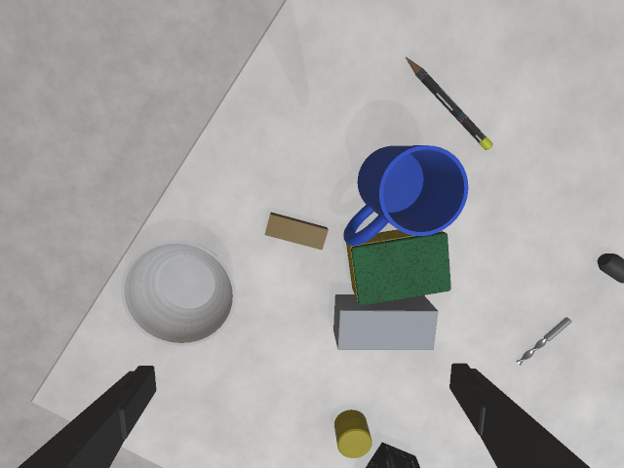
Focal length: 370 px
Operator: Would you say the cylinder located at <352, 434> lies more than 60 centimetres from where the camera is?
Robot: No.
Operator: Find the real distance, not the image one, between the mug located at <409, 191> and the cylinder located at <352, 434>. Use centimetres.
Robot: 25.8
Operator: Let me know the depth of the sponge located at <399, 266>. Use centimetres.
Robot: 33.8
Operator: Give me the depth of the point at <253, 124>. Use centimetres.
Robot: 34.1
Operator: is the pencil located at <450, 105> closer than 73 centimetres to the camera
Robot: Yes.
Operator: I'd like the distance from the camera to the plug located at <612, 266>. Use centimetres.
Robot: 37.3
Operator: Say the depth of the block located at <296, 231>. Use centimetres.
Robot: 35.3
